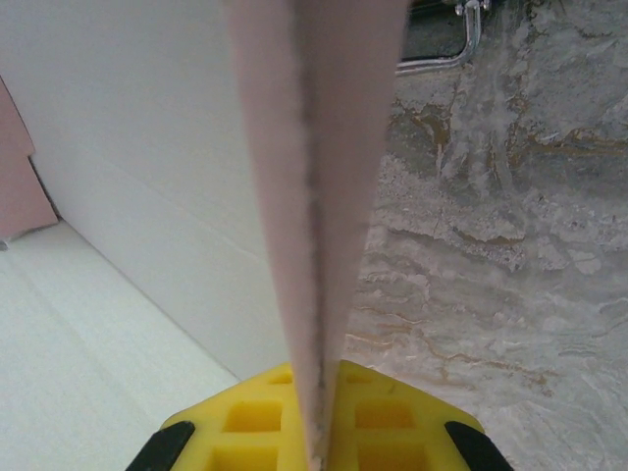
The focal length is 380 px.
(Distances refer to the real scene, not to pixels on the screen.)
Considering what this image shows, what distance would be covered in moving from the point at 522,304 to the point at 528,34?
16.9 cm

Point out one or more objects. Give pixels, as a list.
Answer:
- upright pink wall (314, 147)

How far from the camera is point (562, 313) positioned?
21.2cm

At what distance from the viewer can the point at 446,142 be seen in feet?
0.823

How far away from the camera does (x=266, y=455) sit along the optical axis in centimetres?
5.8

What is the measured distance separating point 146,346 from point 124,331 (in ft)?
0.046

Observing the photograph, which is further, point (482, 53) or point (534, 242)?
point (482, 53)

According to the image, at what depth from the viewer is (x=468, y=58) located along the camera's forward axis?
247mm

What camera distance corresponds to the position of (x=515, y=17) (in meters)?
0.245

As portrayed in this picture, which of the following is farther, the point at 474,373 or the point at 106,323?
the point at 474,373

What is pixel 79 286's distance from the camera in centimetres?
17.7

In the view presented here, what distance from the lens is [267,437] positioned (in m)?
0.060

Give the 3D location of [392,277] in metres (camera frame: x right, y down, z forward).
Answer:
(0.050, 0.027, 0.252)

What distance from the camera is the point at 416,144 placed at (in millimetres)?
259

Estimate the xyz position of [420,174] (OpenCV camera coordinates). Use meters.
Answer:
(0.070, -0.041, 0.255)

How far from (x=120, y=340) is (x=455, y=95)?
0.791 feet

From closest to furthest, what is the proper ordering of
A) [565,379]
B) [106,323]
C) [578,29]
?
[106,323] → [565,379] → [578,29]

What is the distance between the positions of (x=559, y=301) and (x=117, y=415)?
224 millimetres
